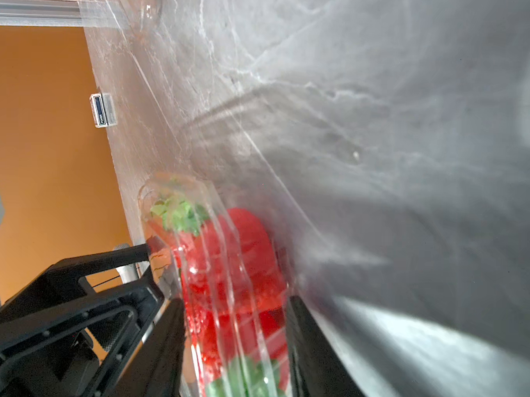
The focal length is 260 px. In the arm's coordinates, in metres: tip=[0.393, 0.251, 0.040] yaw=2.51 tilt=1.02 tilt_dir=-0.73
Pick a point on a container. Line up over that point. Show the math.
Container: pixel (226, 282)
Spot straight below the gripper: (294, 280)
Offset right in the image ≈ -0.012 m
Offset up in the image ≈ 0.001 m
Image right, in the arm's axes = (cos(yaw), sin(yaw)) = (cos(2.51), sin(2.51)) = (-0.807, 0.590)
Image up, in the arm's axes = (-sin(yaw), cos(yaw)) = (-0.590, -0.807)
Move = offset right · image right + offset up · image up = -0.012 · (-0.807, 0.590) + 0.001 · (-0.590, -0.807) = (0.009, -0.008) m
New position = tip + move = (0.393, 0.251) + (0.009, -0.008) = (0.402, 0.243) m
Distance to move = √(0.009² + (-0.008)²) = 0.012 m
Lined up before the move (within 0.02 m)? 0.012 < 0.02, so yes
